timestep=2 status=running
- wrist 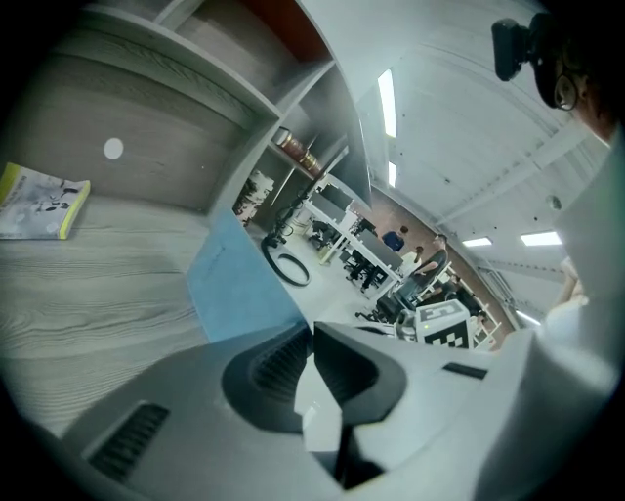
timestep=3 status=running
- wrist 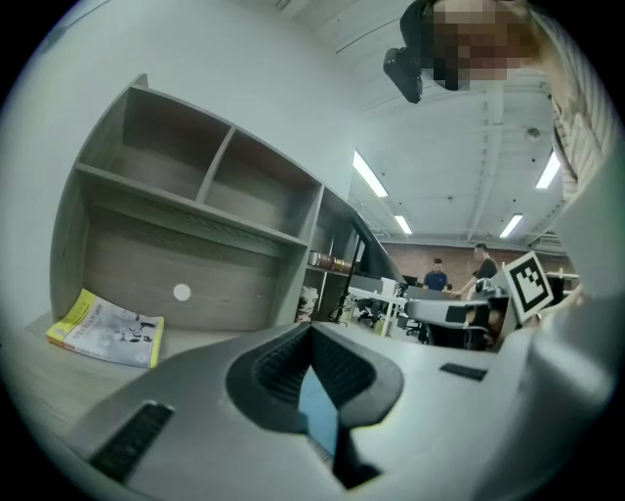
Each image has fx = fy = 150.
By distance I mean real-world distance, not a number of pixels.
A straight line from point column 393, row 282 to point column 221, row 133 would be 2.67 meters long.
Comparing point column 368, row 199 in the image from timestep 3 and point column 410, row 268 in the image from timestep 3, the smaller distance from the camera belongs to point column 368, row 199 in the image from timestep 3.
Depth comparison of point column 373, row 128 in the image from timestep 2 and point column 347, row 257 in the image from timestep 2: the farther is point column 347, row 257 in the image from timestep 2.
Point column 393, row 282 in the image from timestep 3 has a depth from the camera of 2.24 meters.
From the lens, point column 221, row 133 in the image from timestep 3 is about 0.28 meters away.
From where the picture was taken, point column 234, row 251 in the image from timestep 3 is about 0.43 meters away.
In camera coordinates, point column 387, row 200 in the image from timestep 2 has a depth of 4.34 meters.
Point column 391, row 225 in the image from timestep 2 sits 4.35 meters from the camera.
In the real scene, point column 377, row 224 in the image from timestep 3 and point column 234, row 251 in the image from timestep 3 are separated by 4.66 meters, point to point.
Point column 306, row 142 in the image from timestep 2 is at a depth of 0.49 meters.
